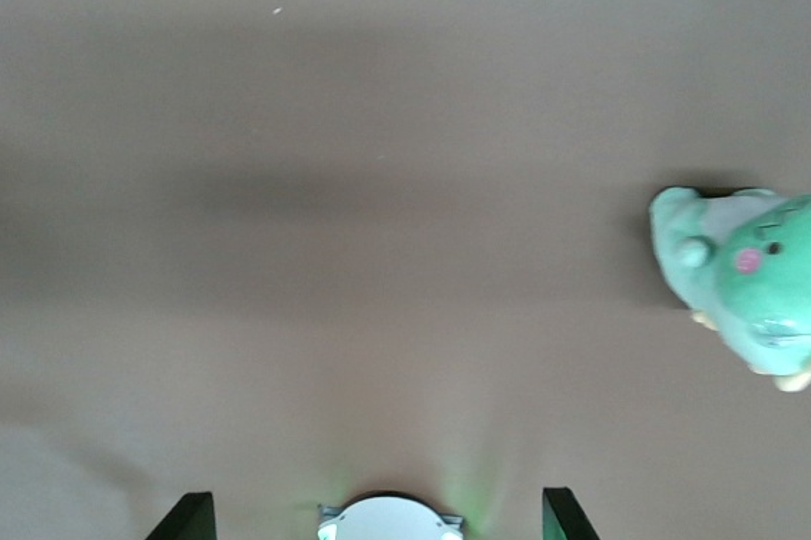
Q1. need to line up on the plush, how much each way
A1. 9.4 in to the right and 2.2 in up in the gripper frame.

